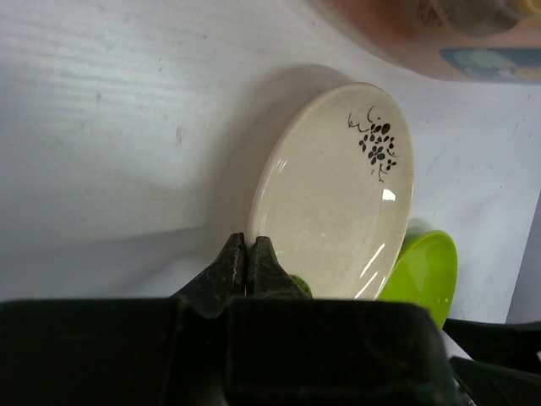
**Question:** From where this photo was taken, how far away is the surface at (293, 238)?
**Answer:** 182mm.

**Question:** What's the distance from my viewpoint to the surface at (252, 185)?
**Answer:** 168mm.

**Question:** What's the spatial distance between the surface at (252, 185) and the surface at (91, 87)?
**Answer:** 82mm.

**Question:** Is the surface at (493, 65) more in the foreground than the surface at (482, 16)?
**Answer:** No.

